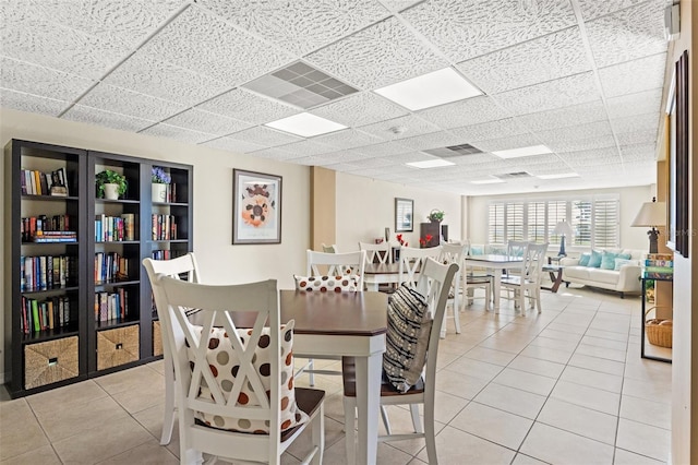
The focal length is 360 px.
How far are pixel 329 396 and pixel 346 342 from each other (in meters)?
1.34

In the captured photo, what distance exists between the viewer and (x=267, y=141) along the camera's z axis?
4039mm

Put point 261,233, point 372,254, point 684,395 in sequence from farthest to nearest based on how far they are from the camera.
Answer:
point 372,254, point 261,233, point 684,395

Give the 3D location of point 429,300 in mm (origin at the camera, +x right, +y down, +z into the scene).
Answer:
(429, 365, 1917)

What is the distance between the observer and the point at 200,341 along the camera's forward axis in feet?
4.13

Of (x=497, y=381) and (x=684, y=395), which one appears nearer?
(x=684, y=395)

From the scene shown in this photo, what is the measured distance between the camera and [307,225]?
5.57 meters

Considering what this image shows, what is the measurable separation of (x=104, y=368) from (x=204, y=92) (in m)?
2.47

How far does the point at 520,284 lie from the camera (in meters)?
5.09

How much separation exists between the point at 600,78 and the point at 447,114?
3.60 ft

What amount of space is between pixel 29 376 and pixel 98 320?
0.59 metres

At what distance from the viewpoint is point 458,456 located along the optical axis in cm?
192

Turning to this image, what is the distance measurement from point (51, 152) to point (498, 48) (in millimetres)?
3365

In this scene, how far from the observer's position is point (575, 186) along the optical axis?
7801 mm

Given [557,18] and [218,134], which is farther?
[218,134]

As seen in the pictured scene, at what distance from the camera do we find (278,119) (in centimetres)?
328

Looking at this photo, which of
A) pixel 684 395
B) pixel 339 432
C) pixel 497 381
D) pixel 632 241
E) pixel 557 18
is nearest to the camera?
pixel 684 395

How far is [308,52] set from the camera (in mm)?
2045

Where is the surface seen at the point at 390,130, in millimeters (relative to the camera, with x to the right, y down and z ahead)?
(426, -1034, 3627)

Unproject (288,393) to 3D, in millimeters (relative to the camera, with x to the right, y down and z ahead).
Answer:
(-226, 600, 1334)

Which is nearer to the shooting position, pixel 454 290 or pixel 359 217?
pixel 454 290

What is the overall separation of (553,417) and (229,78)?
305 centimetres

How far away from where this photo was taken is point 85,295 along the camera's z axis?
9.87ft
